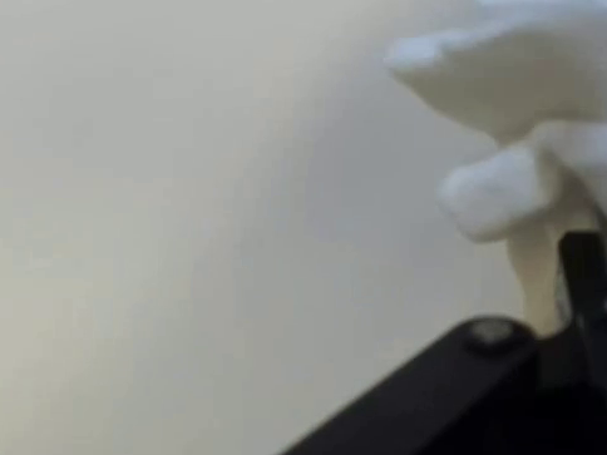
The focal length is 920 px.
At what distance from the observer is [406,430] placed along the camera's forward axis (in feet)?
0.336

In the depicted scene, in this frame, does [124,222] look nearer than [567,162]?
No

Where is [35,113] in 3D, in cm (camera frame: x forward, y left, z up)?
(34.5, 9.1, 4.0)

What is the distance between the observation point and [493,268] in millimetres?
346

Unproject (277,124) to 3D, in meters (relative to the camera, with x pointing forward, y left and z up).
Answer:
(0.338, 0.009, 0.037)

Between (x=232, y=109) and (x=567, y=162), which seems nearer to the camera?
(x=567, y=162)

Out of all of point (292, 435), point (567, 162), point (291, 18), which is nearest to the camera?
point (567, 162)

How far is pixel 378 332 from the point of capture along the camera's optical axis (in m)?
0.358

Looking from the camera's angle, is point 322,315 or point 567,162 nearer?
point 567,162

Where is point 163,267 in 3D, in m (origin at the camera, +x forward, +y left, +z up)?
(0.357, 0.049, -0.014)

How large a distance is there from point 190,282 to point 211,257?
0.013 meters

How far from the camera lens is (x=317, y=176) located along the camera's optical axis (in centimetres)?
34.3

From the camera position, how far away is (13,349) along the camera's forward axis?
371mm

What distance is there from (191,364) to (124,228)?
0.057m

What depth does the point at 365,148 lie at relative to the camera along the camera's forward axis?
33.8cm

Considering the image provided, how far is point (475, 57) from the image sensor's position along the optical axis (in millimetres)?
151

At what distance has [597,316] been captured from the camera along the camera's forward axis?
4.88 inches

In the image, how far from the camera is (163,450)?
0.379 metres

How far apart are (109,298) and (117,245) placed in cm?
2.1

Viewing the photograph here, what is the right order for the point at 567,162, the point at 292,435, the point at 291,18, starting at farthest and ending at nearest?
the point at 292,435, the point at 291,18, the point at 567,162

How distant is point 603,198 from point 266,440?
257mm

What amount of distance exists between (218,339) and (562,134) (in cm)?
23.7

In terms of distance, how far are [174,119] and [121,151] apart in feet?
0.073
